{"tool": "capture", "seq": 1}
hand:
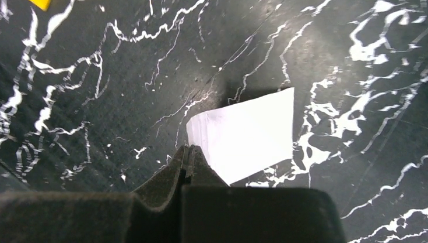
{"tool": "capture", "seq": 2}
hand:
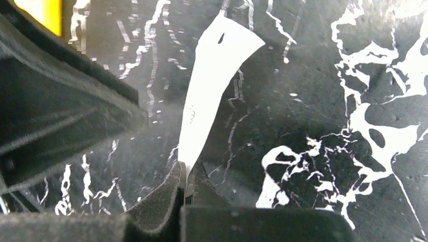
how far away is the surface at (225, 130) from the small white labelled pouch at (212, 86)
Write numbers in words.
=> Three centimetres.
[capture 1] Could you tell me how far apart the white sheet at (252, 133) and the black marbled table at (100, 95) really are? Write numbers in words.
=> Fourteen centimetres.
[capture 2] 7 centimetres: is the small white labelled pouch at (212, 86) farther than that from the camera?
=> Yes.
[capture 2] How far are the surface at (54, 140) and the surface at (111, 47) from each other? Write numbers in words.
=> Ten centimetres.
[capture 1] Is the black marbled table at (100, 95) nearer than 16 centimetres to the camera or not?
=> No.
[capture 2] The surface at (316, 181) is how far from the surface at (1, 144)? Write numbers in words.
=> Fifteen centimetres.
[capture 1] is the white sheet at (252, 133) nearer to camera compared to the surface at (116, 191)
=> Yes.
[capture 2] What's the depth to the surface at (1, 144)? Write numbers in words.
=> Eleven centimetres.
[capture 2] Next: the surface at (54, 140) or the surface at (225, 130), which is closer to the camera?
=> The surface at (54, 140).
